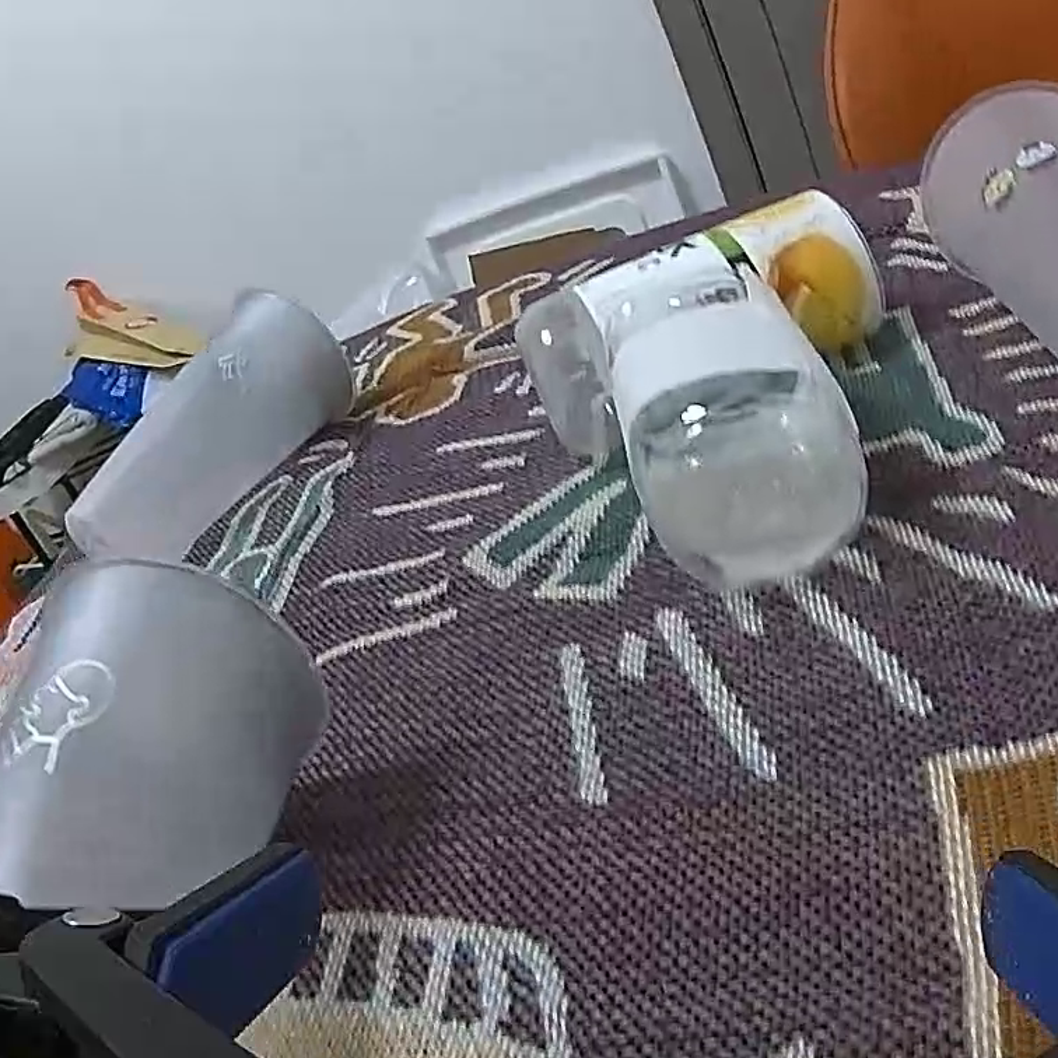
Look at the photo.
Question: Reading the photo as a north-up map, which of the plastic bottle at (741,441) or the frosted plastic cup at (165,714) would you reach first when walking in from its northern edge?
Answer: The plastic bottle.

Question: To separate the plastic bottle at (741,441) from the frosted plastic cup by inserting the gripper between them, on which side of the plastic bottle at (741,441) does it enter in the image, left or right?
Answer: Left.

Question: Should a rope on the frosted plastic cup be pulled rightwards to centre it in the frame?
Answer: Yes.

Question: When a scanner sweeps this picture from top to bottom, does it reach the frosted plastic cup earlier than the plastic bottle at (741,441)?
Answer: No.

